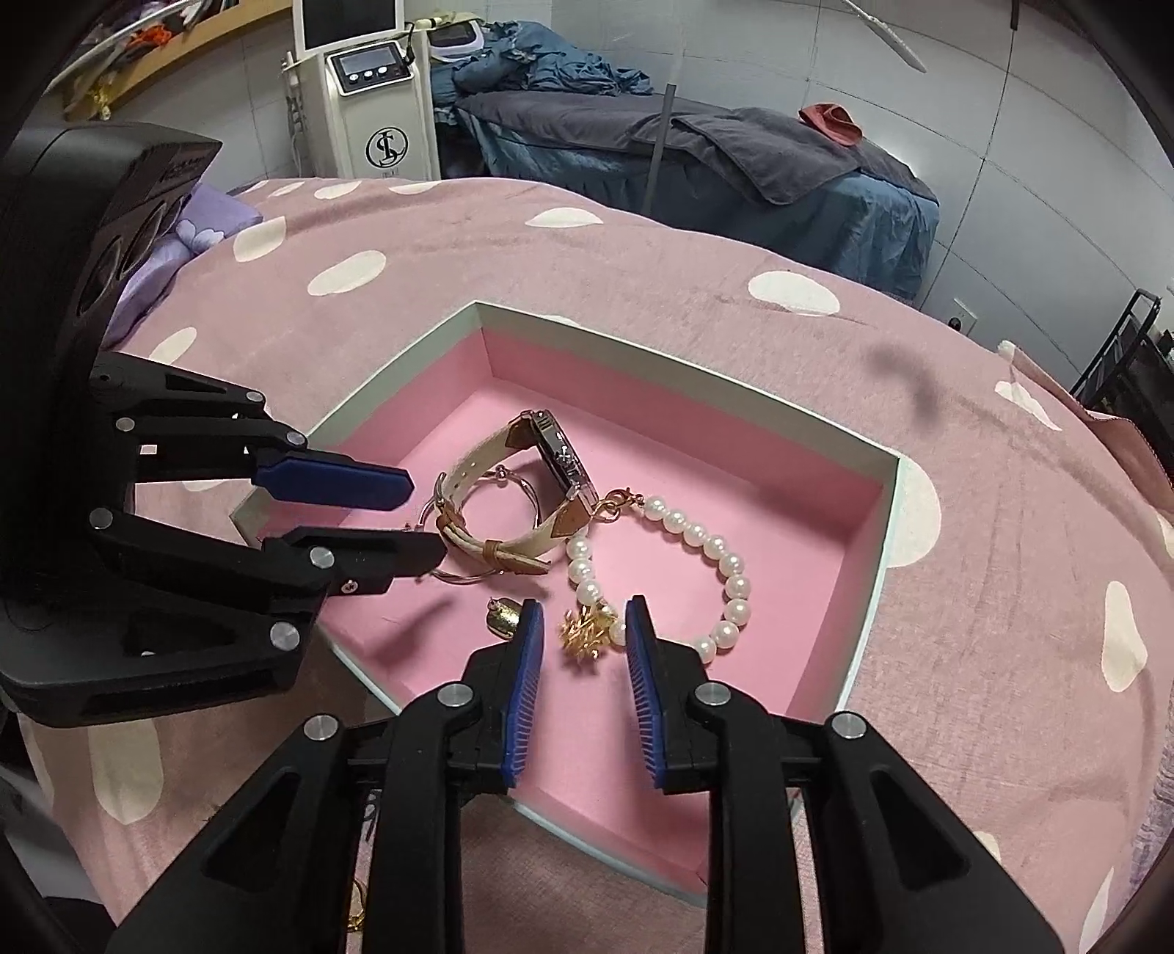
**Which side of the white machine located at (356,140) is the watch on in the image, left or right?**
Right.

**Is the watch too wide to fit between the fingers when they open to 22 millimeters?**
Yes.

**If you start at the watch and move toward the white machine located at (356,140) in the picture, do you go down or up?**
Up.

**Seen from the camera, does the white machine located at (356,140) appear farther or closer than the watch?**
Farther.

